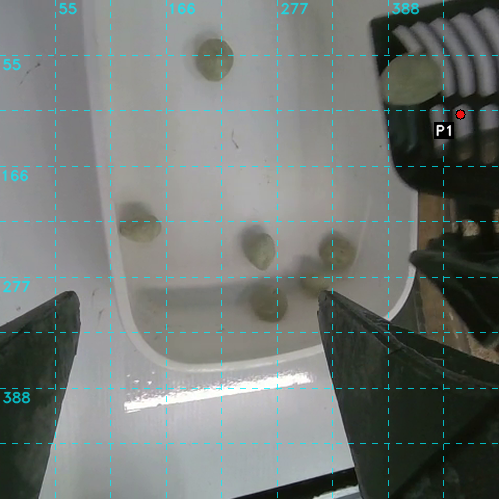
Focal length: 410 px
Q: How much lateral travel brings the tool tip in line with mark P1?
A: The left/right gap between the gripper fingers and mark P1 measures 5.7 inches to the right.
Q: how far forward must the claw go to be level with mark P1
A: The gripper's remaining advance to be level with mark P1 is 4.7 inches.
